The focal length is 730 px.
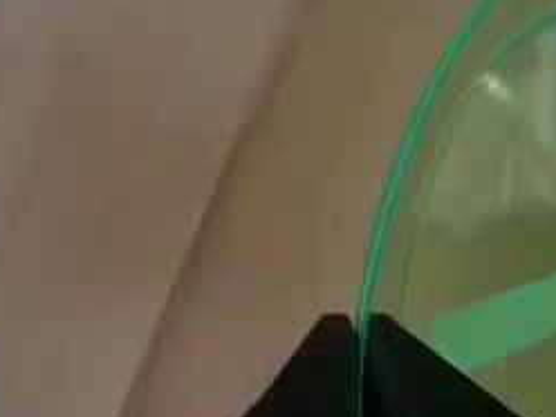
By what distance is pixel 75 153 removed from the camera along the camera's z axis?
158 millimetres

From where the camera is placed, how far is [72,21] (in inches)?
6.07

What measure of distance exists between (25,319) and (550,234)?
131 mm

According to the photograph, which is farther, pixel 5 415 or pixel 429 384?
pixel 5 415

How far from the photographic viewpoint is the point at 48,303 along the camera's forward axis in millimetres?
161

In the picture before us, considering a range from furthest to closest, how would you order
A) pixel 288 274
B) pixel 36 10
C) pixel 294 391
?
pixel 288 274 → pixel 36 10 → pixel 294 391

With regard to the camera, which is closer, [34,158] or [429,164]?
[34,158]

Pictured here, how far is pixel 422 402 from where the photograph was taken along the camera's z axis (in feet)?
0.25

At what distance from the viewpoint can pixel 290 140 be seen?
0.17 metres

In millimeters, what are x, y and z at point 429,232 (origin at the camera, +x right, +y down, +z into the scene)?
(38, 6, 179)

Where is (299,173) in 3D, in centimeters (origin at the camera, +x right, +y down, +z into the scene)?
(0.5, -0.8, 17.0)

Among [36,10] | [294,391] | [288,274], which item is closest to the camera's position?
[294,391]

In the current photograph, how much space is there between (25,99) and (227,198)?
0.05m

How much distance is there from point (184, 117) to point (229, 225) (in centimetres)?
2.6

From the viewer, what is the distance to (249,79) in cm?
16.5

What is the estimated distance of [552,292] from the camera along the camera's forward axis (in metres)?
0.19

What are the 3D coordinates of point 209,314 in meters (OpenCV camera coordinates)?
(-0.016, 0.025, 0.170)

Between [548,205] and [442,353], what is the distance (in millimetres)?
47

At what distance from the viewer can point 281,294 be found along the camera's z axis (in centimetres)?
17.4

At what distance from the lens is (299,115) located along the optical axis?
168 mm

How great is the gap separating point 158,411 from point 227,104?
7.4 centimetres

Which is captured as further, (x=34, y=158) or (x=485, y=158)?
(x=485, y=158)
